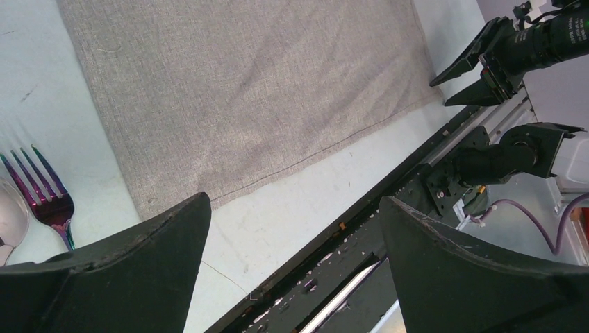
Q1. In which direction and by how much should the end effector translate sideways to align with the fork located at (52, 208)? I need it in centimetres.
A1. left by 19.6 centimetres

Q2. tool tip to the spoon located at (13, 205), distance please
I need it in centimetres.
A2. 23.2 centimetres

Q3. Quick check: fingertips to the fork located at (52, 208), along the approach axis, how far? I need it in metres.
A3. 0.047 metres

